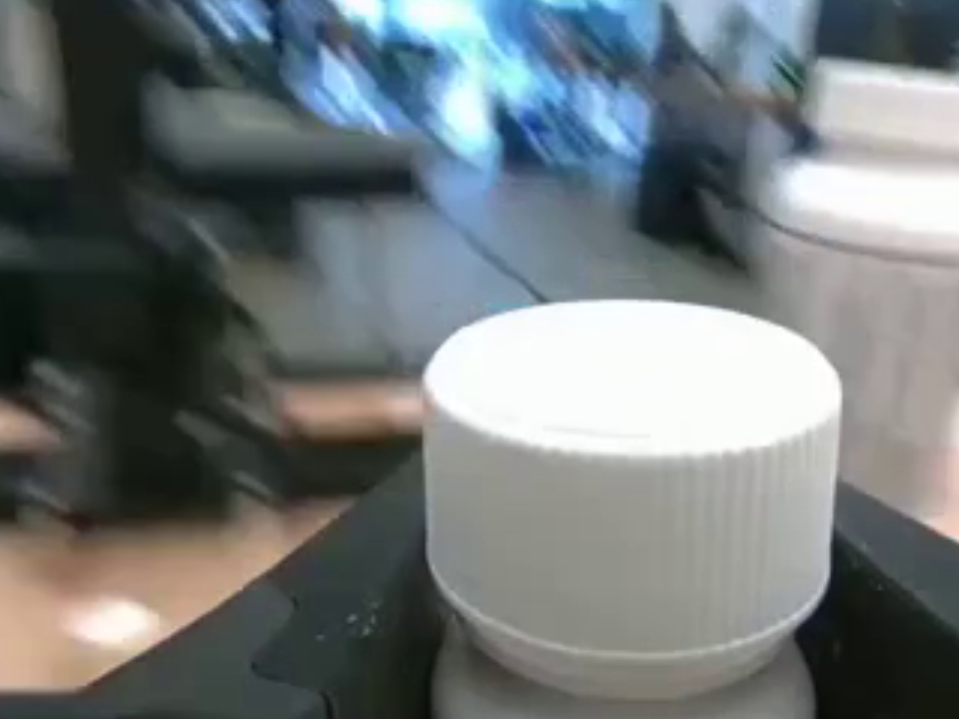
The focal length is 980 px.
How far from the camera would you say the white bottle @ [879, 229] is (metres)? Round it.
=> 0.26 metres
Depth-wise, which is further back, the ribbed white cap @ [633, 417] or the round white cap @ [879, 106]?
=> The round white cap
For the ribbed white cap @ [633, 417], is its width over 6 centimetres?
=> No
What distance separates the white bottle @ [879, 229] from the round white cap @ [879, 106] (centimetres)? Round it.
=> 3 centimetres
